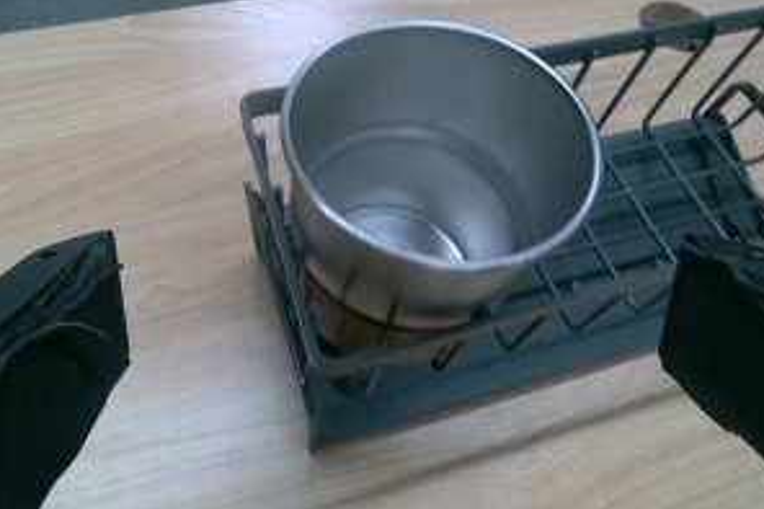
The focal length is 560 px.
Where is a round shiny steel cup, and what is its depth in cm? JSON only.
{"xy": [442, 145], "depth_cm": 18.5}
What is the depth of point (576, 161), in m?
0.147
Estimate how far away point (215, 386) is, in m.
0.231
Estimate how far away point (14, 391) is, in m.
0.064
